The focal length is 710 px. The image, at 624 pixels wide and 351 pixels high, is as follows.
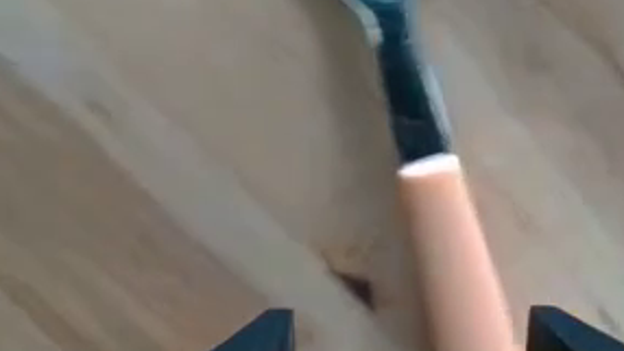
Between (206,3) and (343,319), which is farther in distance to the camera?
(343,319)

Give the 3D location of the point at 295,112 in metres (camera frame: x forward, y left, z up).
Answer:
(0.125, 0.003, 0.011)

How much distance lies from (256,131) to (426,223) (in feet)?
0.115

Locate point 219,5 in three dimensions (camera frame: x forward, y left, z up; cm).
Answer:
(11.9, 1.5, 2.8)

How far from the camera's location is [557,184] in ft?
0.427

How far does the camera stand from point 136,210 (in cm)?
13.2

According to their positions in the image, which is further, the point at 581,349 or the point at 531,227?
the point at 531,227

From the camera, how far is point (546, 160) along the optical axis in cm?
12.9

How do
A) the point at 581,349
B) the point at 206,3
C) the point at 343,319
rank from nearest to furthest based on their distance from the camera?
the point at 581,349
the point at 206,3
the point at 343,319

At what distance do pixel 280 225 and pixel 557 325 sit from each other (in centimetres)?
5.6

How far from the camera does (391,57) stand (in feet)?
0.398

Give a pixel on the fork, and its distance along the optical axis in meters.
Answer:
[430,214], 0.128 meters

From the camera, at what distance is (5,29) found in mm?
121

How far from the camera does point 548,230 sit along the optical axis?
0.438ft

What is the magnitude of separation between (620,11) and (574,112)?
0.061ft

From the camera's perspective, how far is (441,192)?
0.127m

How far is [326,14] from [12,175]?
0.206 ft

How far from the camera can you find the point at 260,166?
0.129m
